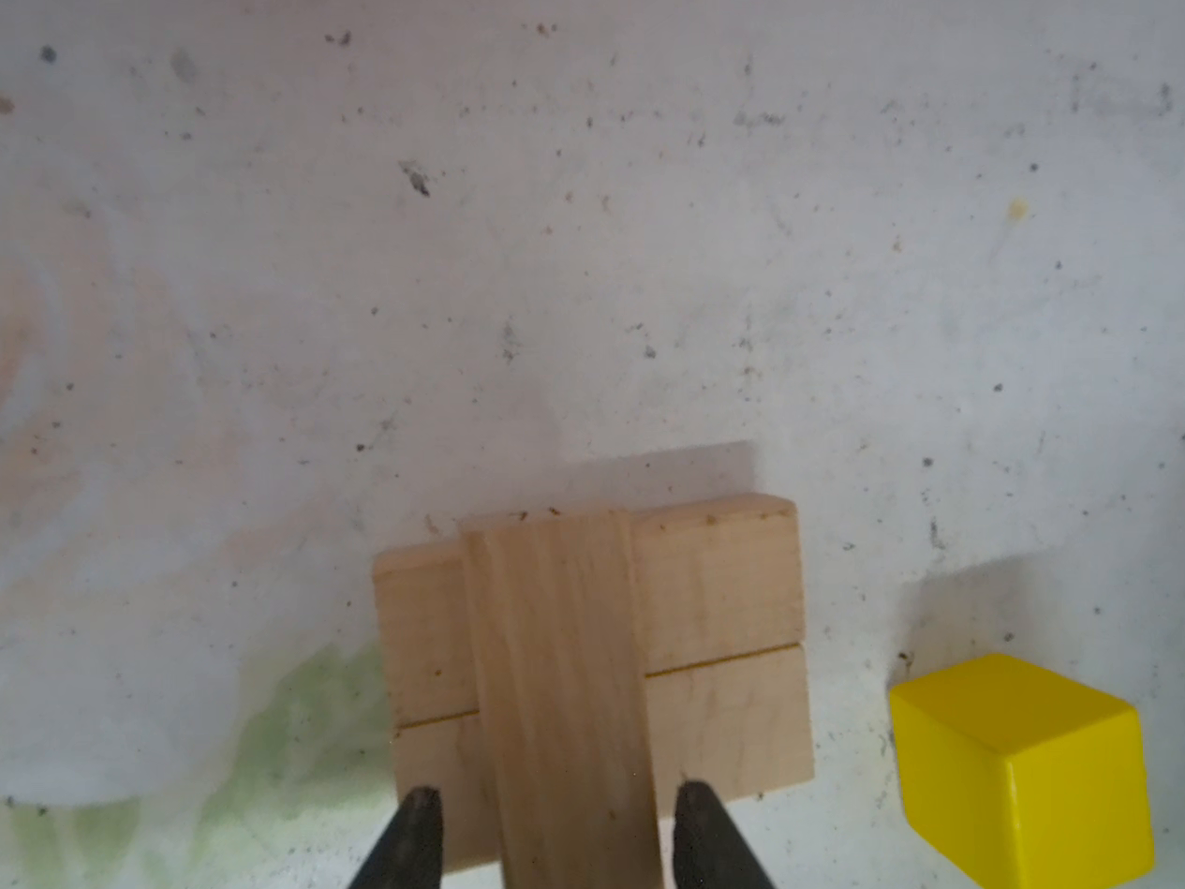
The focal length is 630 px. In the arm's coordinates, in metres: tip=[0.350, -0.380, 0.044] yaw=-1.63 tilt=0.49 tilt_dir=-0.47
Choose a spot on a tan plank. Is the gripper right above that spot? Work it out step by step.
Tan plank: at (550, 574)
Going straight down, the gripper lands at: (557, 830)
Offset right in the picture ≈ -0.001 m
Offset up in the picture ≈ 0.036 m
Picture right, in the arm's axes = (cos(yaw), sin(yaw)) = (cos(-1.63), sin(-1.63)) = (-0.059, -0.998)
Picture up, in the arm's axes = (-sin(yaw), cos(yaw)) = (0.998, -0.059)
Move = offset right × picture right + offset up × picture up = -0.001 × (-0.059, -0.998) + 0.036 × (0.998, -0.059) = (0.036, -0.001) m
Goal = tip + move = (0.350, -0.380) + (0.036, -0.001) = (0.386, -0.381) m
Length of the move = √(0.036² + (-0.001)²) = 0.036 m
Lined up (within 0.02 m)? 0.036 ≥ 0.02, so no
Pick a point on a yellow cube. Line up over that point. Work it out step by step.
Yellow cube: at (1018, 747)
Going straight down, the gripper lands at: (557, 830)
Offset right in the picture ≈ 0.083 m
Offset up in the picture ≈ 0.004 m
Picture right, in the arm's axes = (cos(yaw), sin(yaw)) = (cos(-1.63), sin(-1.63)) = (-0.059, -0.998)
Picture up, in the arm's axes = (-sin(yaw), cos(yaw)) = (0.998, -0.059)
Move = offset right × picture right + offset up × picture up = 0.083 × (-0.059, -0.998) + 0.004 × (0.998, -0.059) = (-0.001, -0.083) m
Goal = tip + move = (0.350, -0.380) + (-0.001, -0.083) = (0.349, -0.463) m
Length of the move = √((-0.001)² + (-0.083)²) = 0.083 m
Already lined up (within 0.02 m)? 0.083 ≥ 0.02, so no
